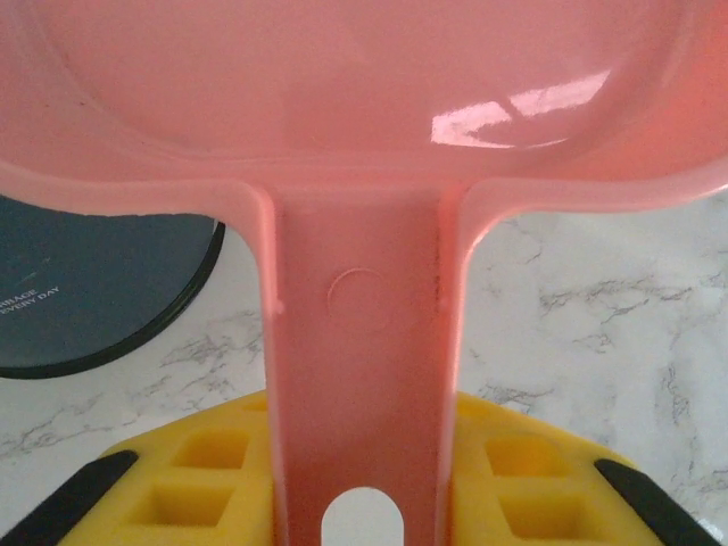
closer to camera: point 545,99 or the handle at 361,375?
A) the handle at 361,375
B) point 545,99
A
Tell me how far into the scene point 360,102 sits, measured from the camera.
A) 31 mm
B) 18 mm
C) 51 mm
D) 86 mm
D
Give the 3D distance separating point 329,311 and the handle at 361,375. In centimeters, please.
1.1 cm
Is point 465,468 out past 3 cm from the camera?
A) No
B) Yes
B
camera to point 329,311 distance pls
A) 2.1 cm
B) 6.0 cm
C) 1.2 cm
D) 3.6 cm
B
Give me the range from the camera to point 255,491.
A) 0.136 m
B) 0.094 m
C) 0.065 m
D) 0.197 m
C
